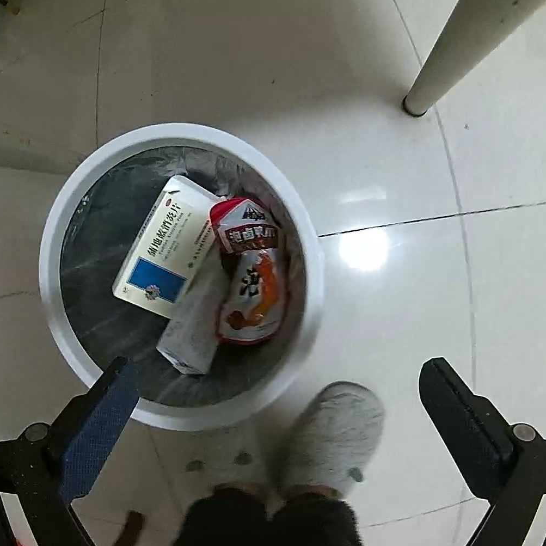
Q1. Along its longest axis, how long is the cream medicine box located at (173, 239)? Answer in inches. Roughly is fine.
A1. about 5 inches

